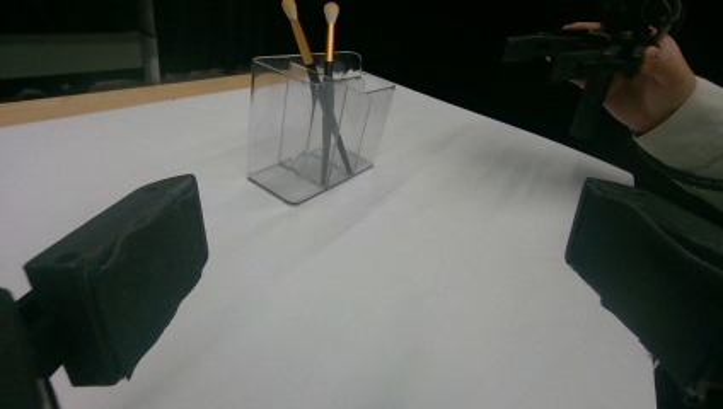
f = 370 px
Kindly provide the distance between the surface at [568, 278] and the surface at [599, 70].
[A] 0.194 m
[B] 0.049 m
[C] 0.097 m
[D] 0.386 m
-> [A] 0.194 m
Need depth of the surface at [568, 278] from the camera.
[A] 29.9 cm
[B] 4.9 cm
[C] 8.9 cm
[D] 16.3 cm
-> [A] 29.9 cm
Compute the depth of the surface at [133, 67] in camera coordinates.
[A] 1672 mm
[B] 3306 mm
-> [A] 1672 mm
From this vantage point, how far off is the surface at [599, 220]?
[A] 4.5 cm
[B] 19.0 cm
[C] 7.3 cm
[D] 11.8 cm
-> [C] 7.3 cm
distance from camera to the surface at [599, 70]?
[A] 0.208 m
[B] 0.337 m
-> [B] 0.337 m
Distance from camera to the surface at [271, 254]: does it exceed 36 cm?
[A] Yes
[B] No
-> [B] No
